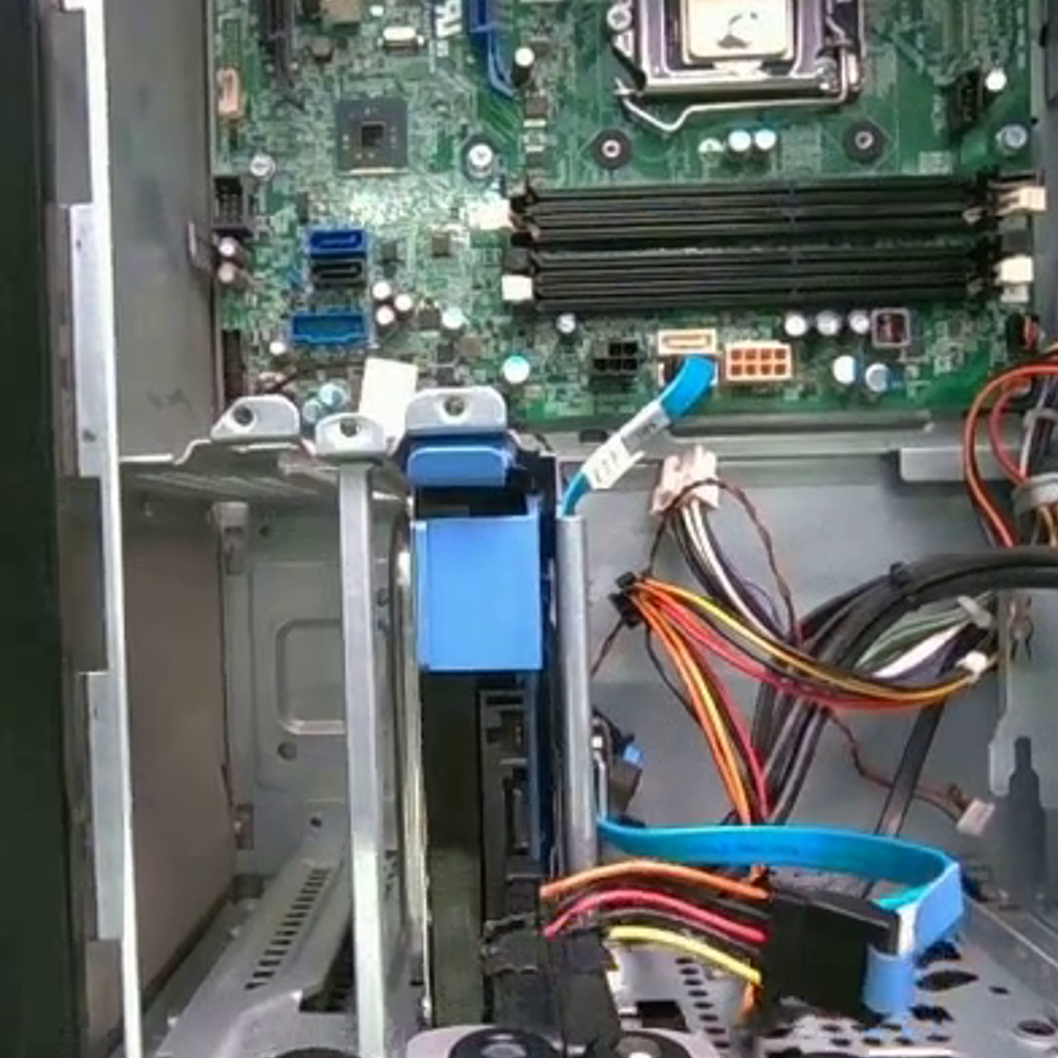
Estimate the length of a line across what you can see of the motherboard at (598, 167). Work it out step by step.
True span ~ 24.7 cm
Edges: (214, 167), (1029, 167)
Apparent span = 1029 - 214 = 815 px
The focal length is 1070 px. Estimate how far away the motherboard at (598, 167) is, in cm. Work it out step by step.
Distance = focal length * true span / apparent span = 1070 * 24.7 / 815 = 32.4 cm
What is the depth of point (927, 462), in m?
0.324
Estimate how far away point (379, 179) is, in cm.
32.5
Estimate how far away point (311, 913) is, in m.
0.283
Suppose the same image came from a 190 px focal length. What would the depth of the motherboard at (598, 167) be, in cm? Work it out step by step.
Distance = focal length * true span / apparent span = 190 * 24.7 / 815 = 5.8 cm
